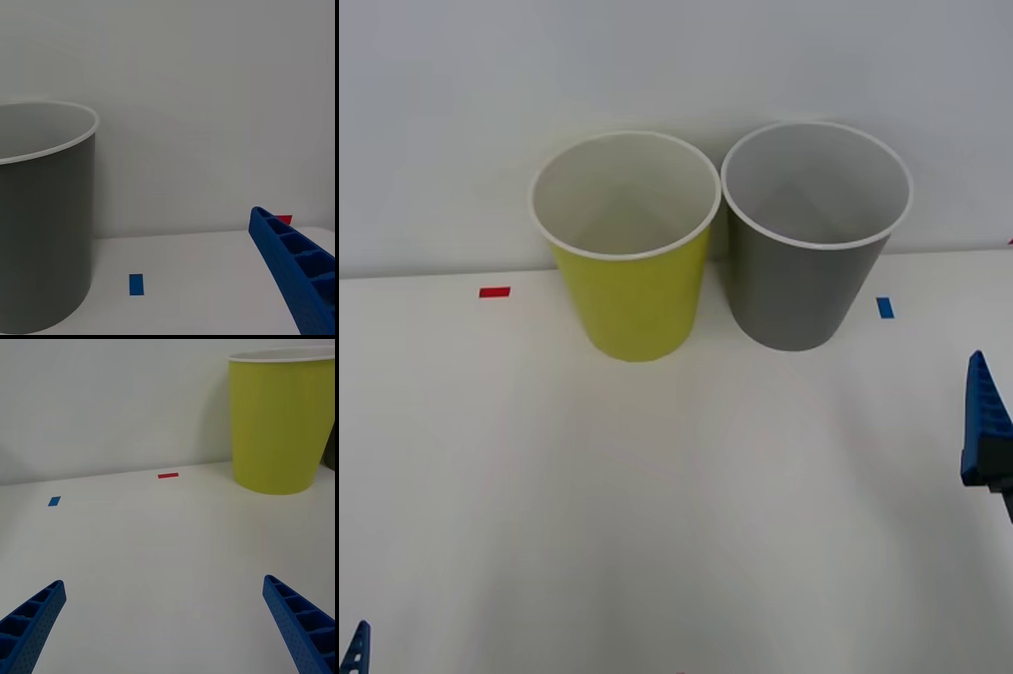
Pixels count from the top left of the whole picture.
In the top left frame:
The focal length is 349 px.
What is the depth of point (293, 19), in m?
0.455
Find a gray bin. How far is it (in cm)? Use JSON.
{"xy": [18, 218], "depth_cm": 33.0}
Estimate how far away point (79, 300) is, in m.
0.426
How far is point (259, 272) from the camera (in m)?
0.472
